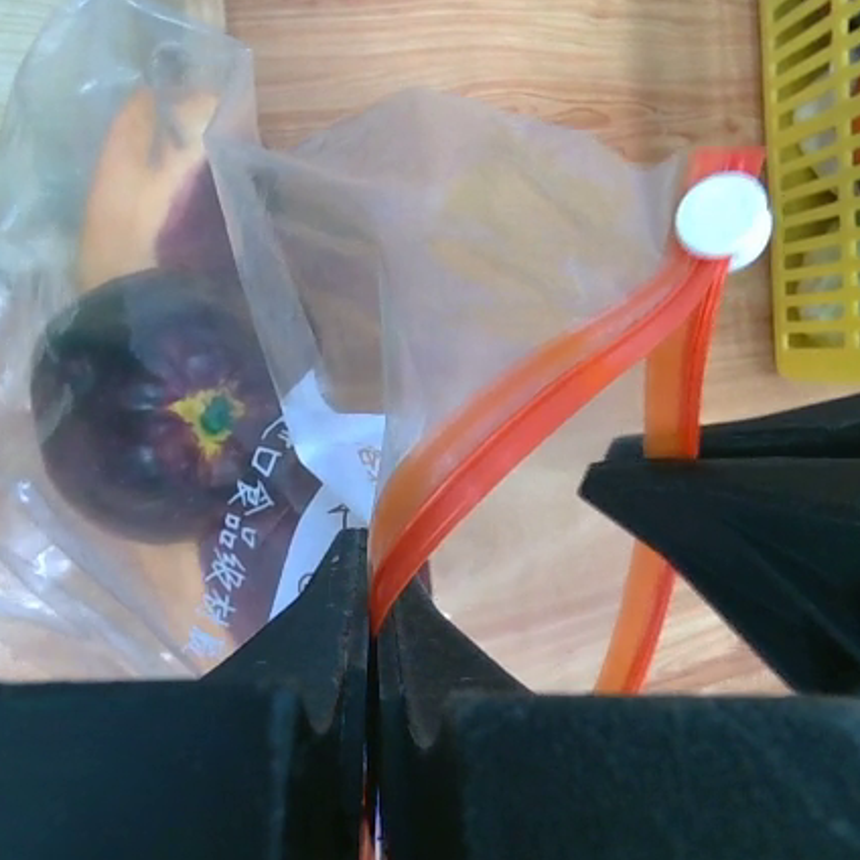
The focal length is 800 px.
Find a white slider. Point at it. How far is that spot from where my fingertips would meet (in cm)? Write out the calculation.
Where the fingertips would meet: at (371, 560), depth ≈ 14.9 cm
White slider: at (721, 222), depth ≈ 14.0 cm
Forward = object depth − fingertip depth = 14.0 − 14.9 = -0.9 cm
Right of the fingertips ≈ 6.2 cm
Down from the fingertips ≈ -6.1 cm
Straight-line distance = √(forward² + right² + down²) = √((-0.9)² + 6.2² + (-6.1)²) = 8.7 cm
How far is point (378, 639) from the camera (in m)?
0.098
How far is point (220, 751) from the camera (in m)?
0.033
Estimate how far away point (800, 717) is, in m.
0.034
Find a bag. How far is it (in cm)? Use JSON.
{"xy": [82, 232], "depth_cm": 32.4}
